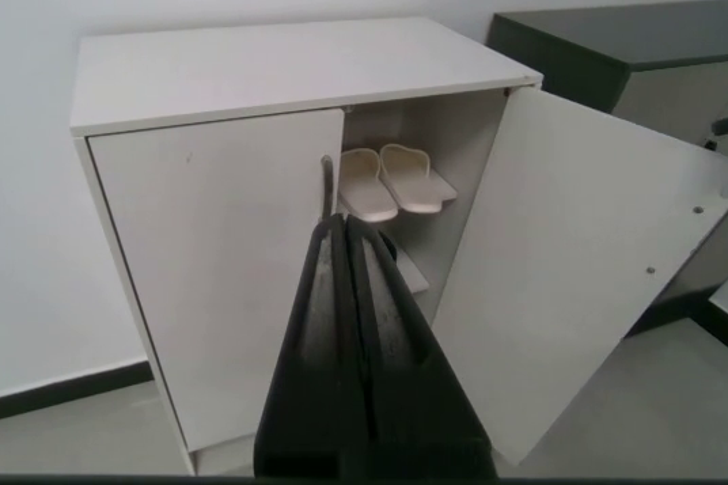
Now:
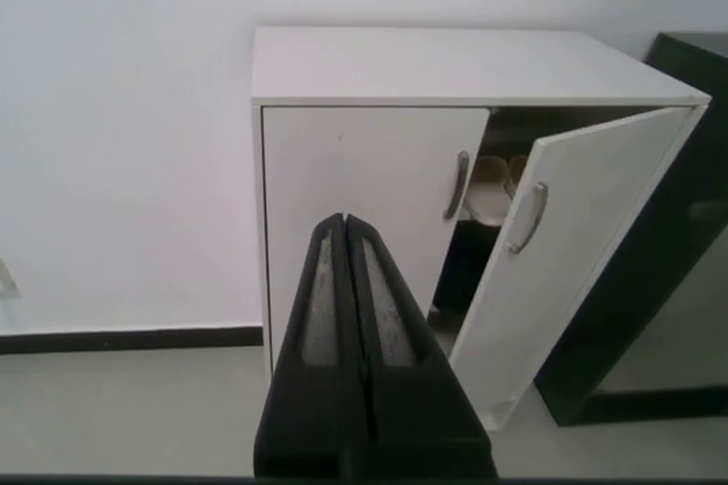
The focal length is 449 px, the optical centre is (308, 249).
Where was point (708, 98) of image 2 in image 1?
[541, 76]
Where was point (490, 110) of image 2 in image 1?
[345, 109]
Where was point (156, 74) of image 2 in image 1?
out of view
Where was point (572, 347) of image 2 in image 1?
hidden
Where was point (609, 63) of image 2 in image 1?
[452, 48]
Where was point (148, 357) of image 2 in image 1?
[39, 417]
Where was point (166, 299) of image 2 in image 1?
[46, 350]
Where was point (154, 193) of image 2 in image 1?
[2, 238]
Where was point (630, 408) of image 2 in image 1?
hidden
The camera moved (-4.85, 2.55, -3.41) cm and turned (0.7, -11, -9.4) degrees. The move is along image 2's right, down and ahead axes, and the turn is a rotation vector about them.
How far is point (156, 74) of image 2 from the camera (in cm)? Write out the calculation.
Match in image 1: out of view, so can't triangulate
Depth by eye ≈ 66.4 cm
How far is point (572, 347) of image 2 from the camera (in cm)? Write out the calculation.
Match in image 1: hidden, so can't triangulate
Depth by eye ≈ 89.1 cm
